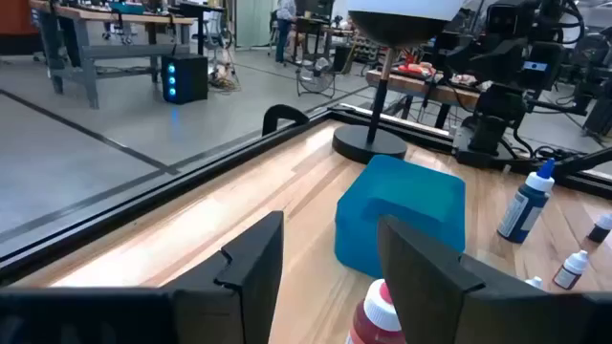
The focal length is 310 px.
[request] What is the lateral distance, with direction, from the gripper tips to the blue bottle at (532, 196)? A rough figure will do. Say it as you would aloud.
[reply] Twenty-seven centimetres to the right.
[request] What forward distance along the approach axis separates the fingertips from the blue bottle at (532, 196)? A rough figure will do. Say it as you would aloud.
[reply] Twenty-six centimetres.
